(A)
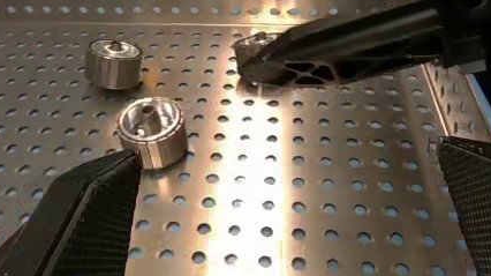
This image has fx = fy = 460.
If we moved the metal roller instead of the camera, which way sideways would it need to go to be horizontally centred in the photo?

right

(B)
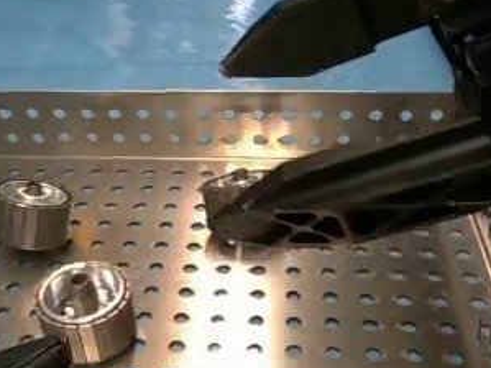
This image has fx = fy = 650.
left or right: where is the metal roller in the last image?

left

